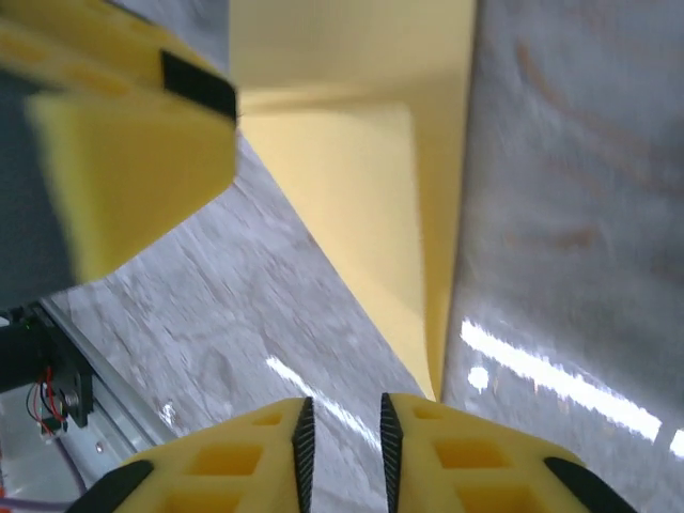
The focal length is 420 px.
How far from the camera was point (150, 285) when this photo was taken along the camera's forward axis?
25.8cm

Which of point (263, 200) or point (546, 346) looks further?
point (263, 200)

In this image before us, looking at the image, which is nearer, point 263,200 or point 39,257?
point 39,257

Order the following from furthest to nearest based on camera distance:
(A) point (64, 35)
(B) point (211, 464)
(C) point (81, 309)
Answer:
(C) point (81, 309) → (A) point (64, 35) → (B) point (211, 464)

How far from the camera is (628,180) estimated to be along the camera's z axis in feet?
0.310

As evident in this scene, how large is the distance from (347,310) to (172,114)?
96 millimetres

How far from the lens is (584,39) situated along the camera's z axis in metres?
0.095

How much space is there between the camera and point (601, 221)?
0.099m

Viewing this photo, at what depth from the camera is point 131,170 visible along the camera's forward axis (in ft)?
0.249

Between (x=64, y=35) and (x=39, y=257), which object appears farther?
(x=64, y=35)

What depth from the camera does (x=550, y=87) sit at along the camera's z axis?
10.1cm

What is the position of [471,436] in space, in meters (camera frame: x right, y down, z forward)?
(0.022, 0.030, 0.070)

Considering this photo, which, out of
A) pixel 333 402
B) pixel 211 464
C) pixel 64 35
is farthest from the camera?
pixel 333 402

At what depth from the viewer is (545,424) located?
0.116 meters

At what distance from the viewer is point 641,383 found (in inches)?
3.92

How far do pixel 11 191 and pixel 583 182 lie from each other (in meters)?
0.117

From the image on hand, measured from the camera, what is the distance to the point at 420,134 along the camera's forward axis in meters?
0.125

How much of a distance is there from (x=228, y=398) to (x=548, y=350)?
16.8 cm

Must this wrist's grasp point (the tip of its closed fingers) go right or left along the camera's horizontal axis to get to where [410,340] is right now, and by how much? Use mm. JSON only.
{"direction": "right", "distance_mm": 22}

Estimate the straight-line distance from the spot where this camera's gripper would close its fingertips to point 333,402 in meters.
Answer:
0.080

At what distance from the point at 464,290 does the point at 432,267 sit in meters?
0.012

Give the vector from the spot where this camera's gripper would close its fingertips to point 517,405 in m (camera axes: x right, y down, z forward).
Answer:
(0.050, 0.008, 0.027)

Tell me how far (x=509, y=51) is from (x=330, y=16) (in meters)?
0.064

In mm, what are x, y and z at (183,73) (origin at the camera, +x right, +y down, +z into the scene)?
(-43, -49, 110)

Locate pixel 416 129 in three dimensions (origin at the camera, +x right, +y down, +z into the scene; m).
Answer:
(0.022, -0.039, 0.126)

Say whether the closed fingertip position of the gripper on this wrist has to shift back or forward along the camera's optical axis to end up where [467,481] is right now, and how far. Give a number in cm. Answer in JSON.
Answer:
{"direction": "back", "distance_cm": 3.6}

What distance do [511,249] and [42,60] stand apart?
0.366 ft
